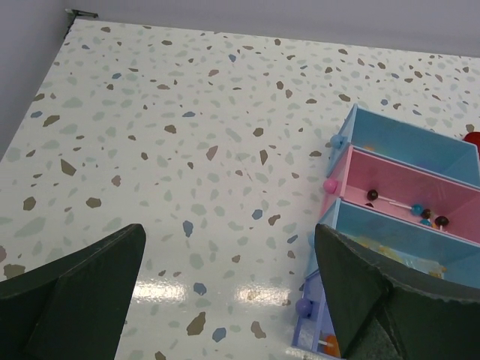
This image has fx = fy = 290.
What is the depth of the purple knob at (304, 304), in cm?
27.5
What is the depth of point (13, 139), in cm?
39.7
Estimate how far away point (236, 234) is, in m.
0.36
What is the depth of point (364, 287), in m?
0.09
